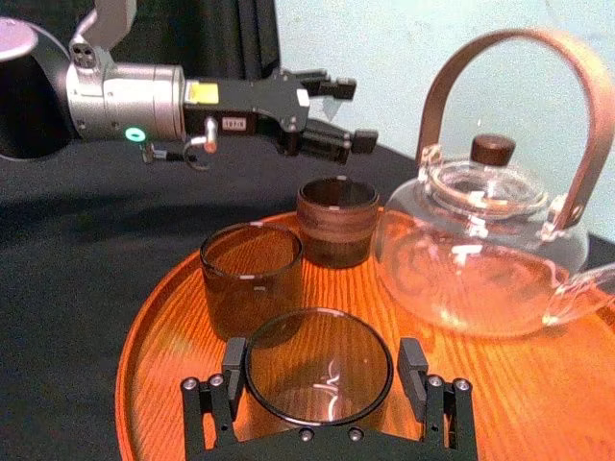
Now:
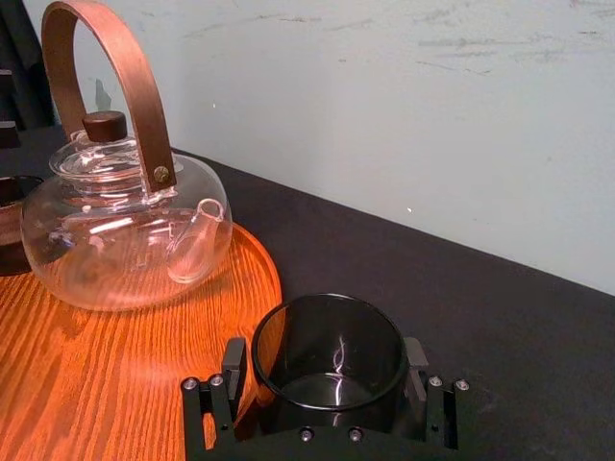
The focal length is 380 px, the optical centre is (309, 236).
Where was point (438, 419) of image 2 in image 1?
on the gripper
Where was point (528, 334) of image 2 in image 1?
out of view
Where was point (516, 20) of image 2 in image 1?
out of view
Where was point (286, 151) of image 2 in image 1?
hidden
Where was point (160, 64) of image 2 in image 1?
[424, 74]
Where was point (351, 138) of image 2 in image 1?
out of view
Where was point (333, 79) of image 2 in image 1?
out of view
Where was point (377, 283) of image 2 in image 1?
out of view
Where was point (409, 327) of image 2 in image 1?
out of view
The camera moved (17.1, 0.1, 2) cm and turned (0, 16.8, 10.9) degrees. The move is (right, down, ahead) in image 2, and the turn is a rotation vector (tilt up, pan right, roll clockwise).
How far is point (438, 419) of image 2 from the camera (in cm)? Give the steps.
Match in image 1: it moves with the camera, so can't triangulate
Depth by eye ≈ 14.1 cm
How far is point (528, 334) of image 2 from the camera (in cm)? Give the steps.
Match in image 1: out of view, so can't triangulate
Depth by eye ≈ 24.6 cm
